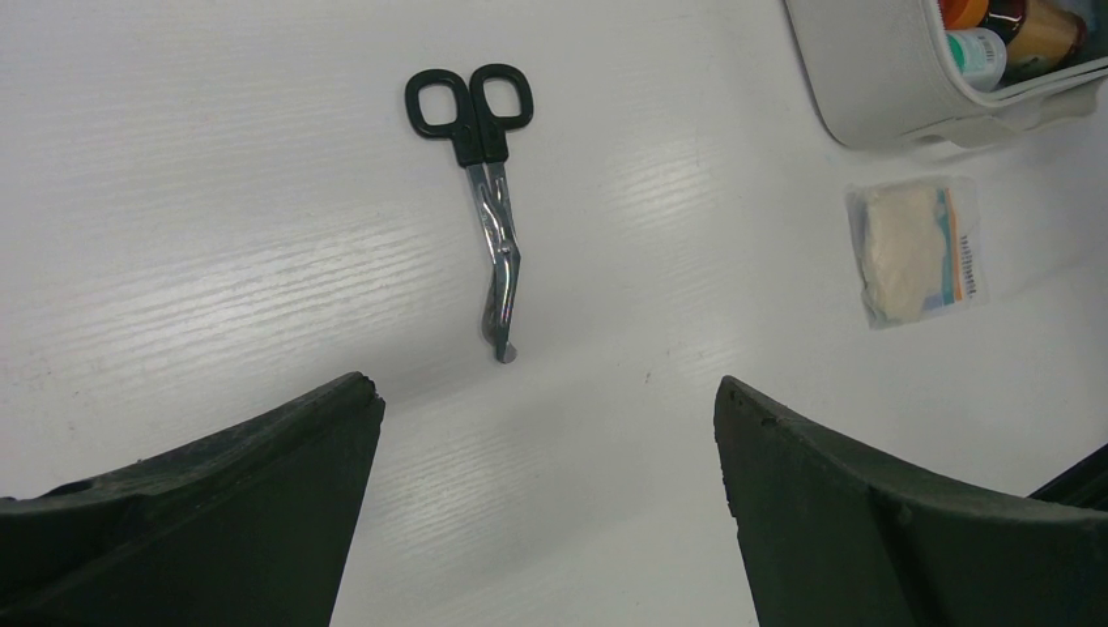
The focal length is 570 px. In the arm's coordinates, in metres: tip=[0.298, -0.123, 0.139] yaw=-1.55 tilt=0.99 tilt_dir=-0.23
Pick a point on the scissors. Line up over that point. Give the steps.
Scissors: at (474, 131)
Where the gripper would land: (458, 367)
Error right in the picture ~ 0.004 m
Error up in the picture ~ 0.114 m
Picture right, in the arm's axes = (cos(yaw), sin(yaw)) = (cos(-1.55), sin(-1.55)) = (0.021, -1.000)
Picture up, in the arm's axes = (-sin(yaw), cos(yaw)) = (1.000, 0.021)
Move = error right * picture right + error up * picture up = 0.004 * (0.021, -1.000) + 0.114 * (1.000, 0.021) = (0.114, -0.002) m
Goal = tip + move = (0.298, -0.123) + (0.114, -0.002) = (0.412, -0.125) m
Length of the move = sqrt(0.114**2 + (-0.002)**2) = 0.114 m
Lined up to begin with (within 0.02 m)? 0.114 >= 0.02, so no
